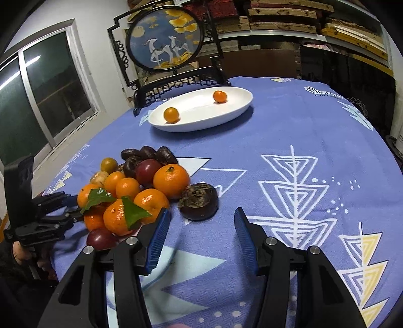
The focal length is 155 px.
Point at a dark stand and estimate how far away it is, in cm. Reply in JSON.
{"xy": [166, 48], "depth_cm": 44.5}
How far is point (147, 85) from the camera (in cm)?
53.0
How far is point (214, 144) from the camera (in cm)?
25.9
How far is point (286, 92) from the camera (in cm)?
38.1
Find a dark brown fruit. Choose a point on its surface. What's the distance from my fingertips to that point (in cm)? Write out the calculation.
Where the fingertips would meet: at (204, 214), depth: about 12.9 cm
Dark brown fruit: at (199, 202), depth: about 15.2 cm
Forward = object depth - fingertip depth = 15.2 - 12.9 = 2.3 cm
Right of the fingertips: about -0.5 cm
Down from the fingertips: about -0.7 cm
Straight-line distance = sqrt(forward^2 + right^2 + down^2) = sqrt(2.3^2 + (-0.5)^2 + (-0.7)^2) = 2.5 cm
